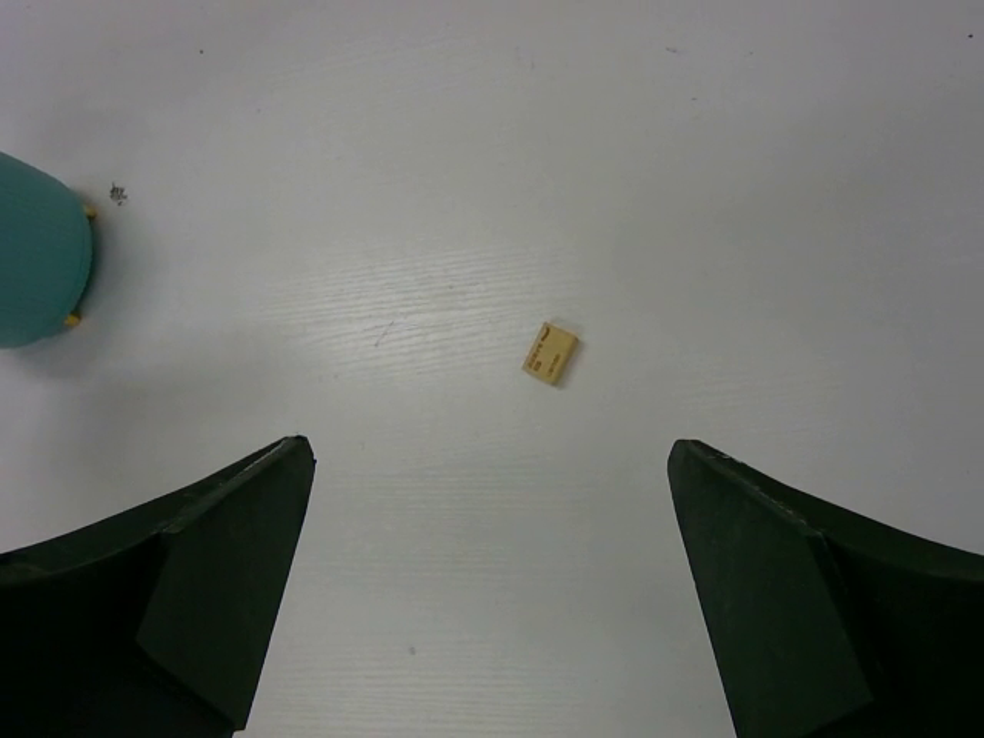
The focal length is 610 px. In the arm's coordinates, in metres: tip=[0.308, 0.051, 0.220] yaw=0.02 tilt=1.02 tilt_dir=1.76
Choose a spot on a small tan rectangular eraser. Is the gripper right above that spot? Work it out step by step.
Small tan rectangular eraser: pixel (555, 345)
Where the gripper would land: (590, 452)
Error right in the picture ~ -0.018 m
Error up in the picture ~ 0.063 m
Picture right, in the arm's axes = (cos(yaw), sin(yaw)) = (cos(0.02), sin(0.02)) = (1.000, 0.020)
Picture up, in the arm's axes = (-sin(yaw), cos(yaw)) = (-0.020, 1.000)
Move = error right * picture right + error up * picture up = -0.018 * (1.000, 0.020) + 0.063 * (-0.020, 1.000) = (-0.019, 0.063) m
Goal = tip + move = (0.308, 0.051) + (-0.019, 0.063) = (0.289, 0.114) m
Distance to move = sqrt((-0.019)**2 + 0.063**2) = 0.066 m
Lined up (within 0.02 m)? 0.066 >= 0.02, so no
